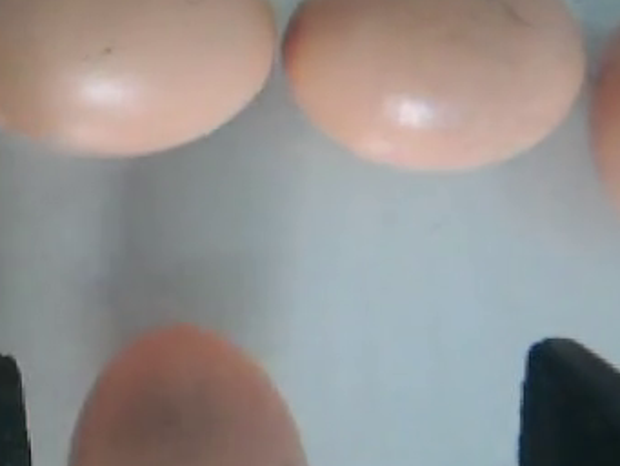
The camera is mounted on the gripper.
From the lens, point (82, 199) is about 18 centimeters away.
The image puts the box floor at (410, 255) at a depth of 20 centimeters.
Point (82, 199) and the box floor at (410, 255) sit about 7 centimeters from each other.
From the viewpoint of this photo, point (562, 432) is 11 centimeters away.
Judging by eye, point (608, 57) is 19 centimeters from the camera.
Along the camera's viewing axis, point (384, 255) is 20 centimeters out.
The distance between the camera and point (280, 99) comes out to 19 centimeters.
